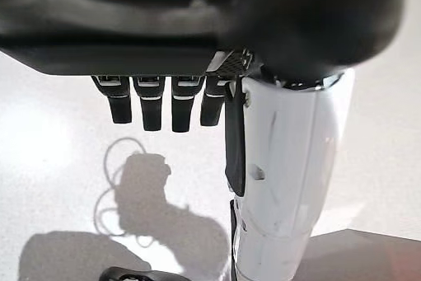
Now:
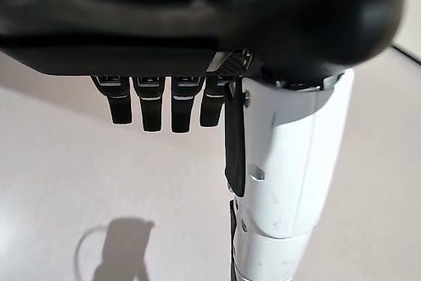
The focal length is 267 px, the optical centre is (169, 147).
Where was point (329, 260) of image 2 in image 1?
[397, 206]
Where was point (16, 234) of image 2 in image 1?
[76, 129]
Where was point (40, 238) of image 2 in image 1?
[99, 136]
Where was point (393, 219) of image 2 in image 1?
out of view
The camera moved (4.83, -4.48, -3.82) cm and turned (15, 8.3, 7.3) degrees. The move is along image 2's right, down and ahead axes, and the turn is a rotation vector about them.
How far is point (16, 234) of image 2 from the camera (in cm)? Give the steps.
In image 1: (76, 129)
Lens distortion: small
With the camera's turn undone = (76, 129) rotated by (-15, -8.3, -7.3) degrees = (30, 217)
Shift in y = 217 - 234 = -17 px
Pixels from centre = 217 - 147 = 70 px
Depth = (focal length * move down - pixels from centre * move ahead) / shift = (267 * (-4.48) - 70 * (-3.82)) / (-17) = (-1196.16 - (-267.4)) / (-17) = -928.76 / (-17) = 54.6 cm
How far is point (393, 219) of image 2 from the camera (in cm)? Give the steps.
In image 1: out of view, so can't triangulate
Depth by eye: about 70.3 cm
